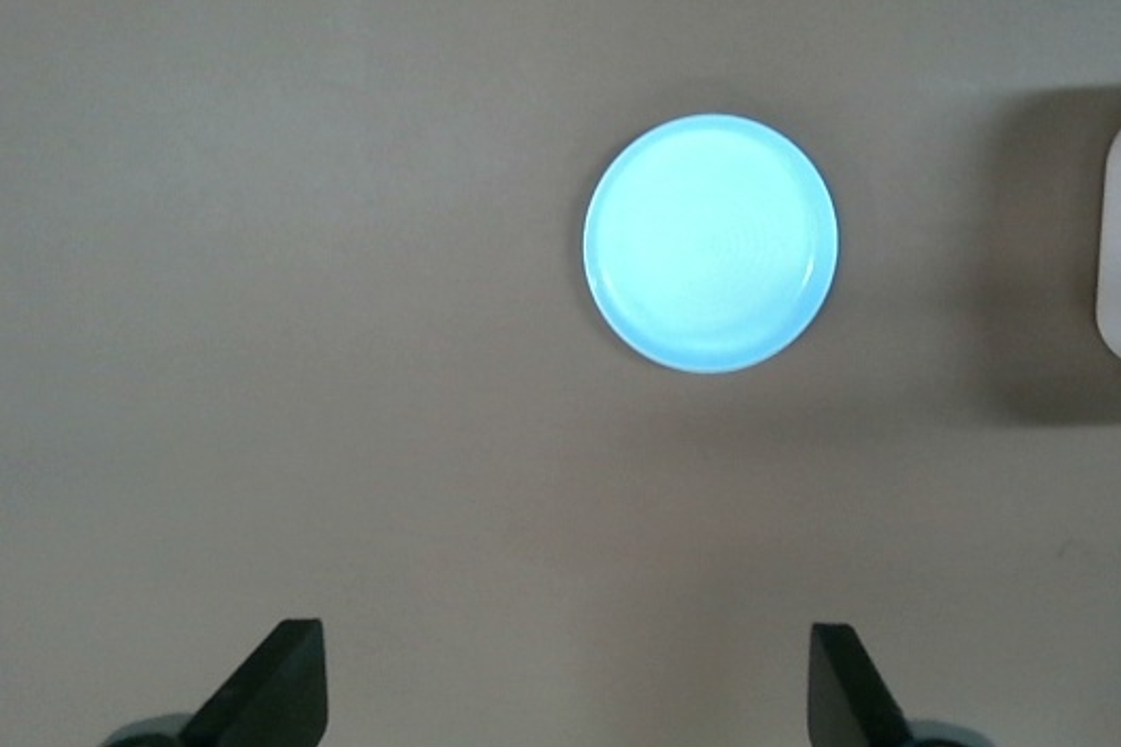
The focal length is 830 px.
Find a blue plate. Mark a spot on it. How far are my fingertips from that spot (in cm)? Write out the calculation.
Where the fingertips would meet: pixel (566, 670), depth ≈ 16.4 cm
Blue plate: pixel (712, 221), depth ≈ 61.1 cm
Ahead = object depth − fingertip depth = 61.1 − 16.4 = 44.7 cm
Right of the fingertips ≈ 8.0 cm
Down from the fingertips ≈ -16.4 cm
Distance = √(ahead² + right² + down²) = √(44.7² + 8.0² + (-16.4)²) = 48.3 cm
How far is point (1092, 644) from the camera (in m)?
0.69
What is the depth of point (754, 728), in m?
0.69
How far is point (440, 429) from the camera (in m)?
0.64
